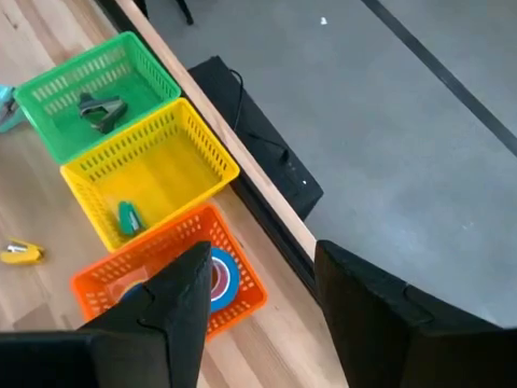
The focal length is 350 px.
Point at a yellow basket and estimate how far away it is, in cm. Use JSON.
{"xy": [162, 166], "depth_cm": 42.0}
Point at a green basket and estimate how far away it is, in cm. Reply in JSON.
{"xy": [116, 69], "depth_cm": 44.1}
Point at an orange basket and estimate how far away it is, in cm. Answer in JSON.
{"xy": [138, 260], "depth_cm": 36.3}
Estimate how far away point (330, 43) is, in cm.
157.4
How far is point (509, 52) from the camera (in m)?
1.63
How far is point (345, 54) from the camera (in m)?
1.56
